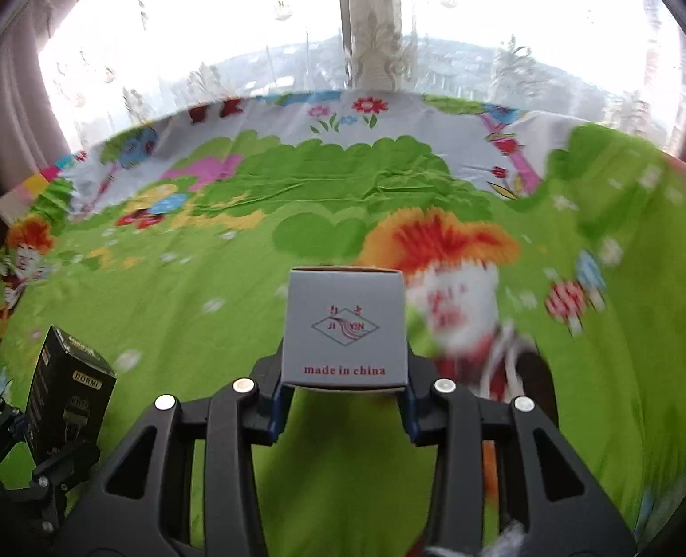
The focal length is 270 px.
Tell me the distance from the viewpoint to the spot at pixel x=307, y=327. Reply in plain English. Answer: The z-distance from the camera to the spot at pixel x=307, y=327 is 0.084m.
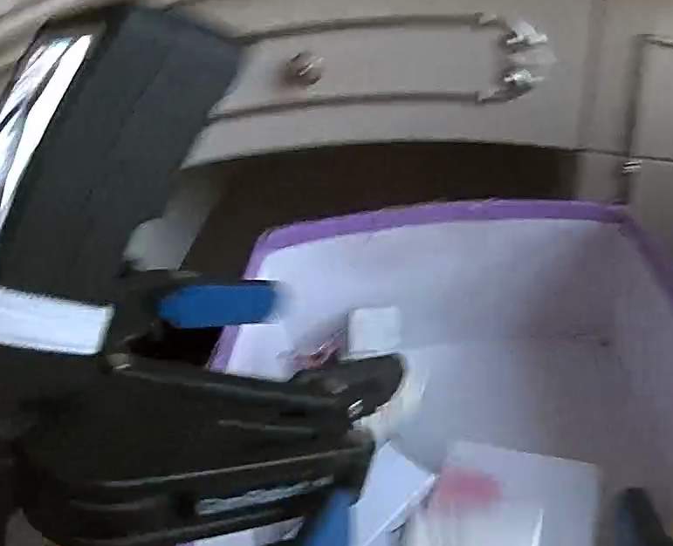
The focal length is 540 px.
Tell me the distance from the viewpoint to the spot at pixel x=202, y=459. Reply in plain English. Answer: The z-distance from the camera to the spot at pixel x=202, y=459 is 0.100m.
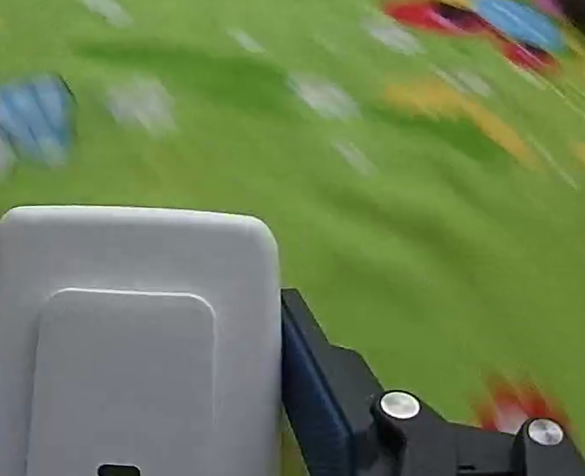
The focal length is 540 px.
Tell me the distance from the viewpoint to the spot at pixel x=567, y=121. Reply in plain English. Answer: The z-distance from the camera to the spot at pixel x=567, y=121 is 0.212m.
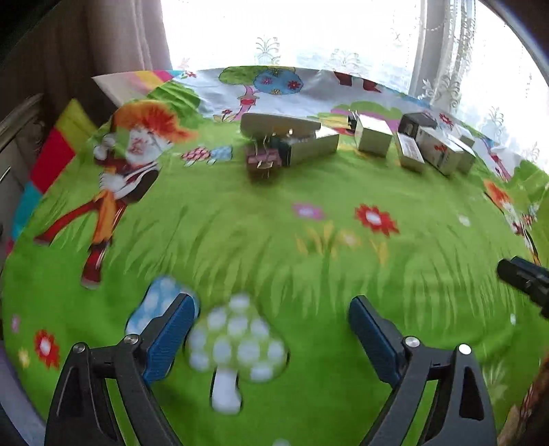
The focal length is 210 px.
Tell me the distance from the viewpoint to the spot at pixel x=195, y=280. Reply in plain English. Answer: The z-distance from the camera to the spot at pixel x=195, y=280 is 0.129m.
